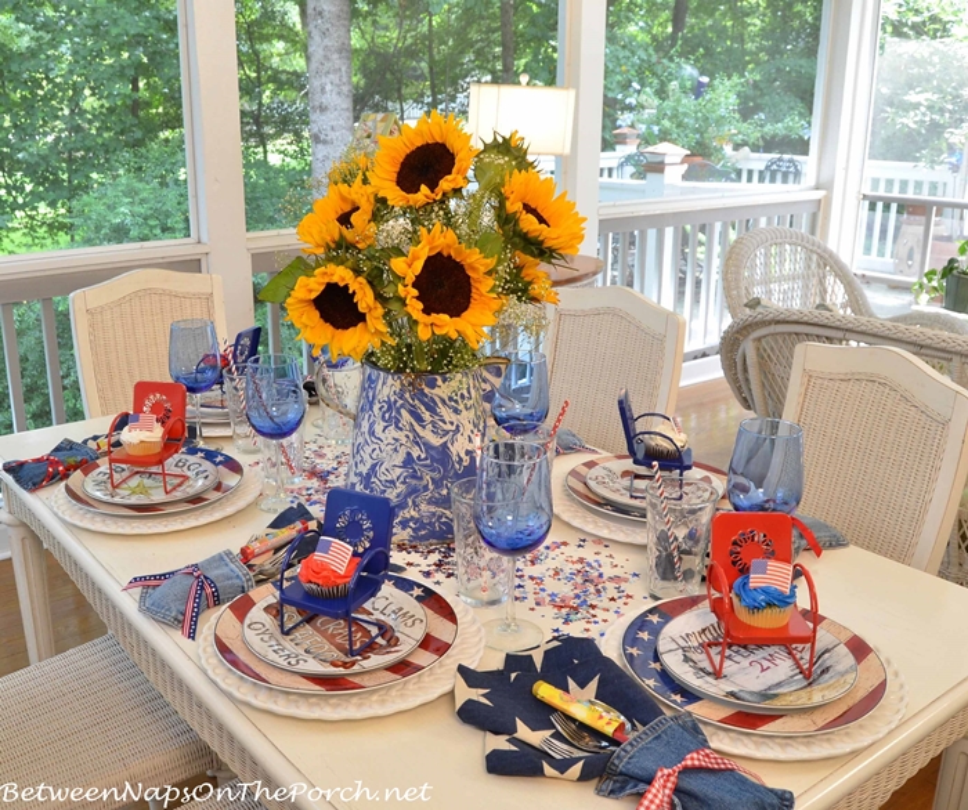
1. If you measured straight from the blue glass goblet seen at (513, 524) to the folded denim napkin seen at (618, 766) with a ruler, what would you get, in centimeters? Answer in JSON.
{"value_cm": 31.6}
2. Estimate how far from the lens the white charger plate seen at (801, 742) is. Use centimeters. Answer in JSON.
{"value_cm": 153.8}
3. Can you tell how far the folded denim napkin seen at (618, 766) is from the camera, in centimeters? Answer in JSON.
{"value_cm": 149.8}
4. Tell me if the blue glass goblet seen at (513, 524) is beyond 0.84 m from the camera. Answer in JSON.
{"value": true}
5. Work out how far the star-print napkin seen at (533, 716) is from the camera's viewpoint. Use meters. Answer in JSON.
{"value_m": 1.578}
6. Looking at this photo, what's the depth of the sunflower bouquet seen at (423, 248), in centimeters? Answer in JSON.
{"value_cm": 180.3}
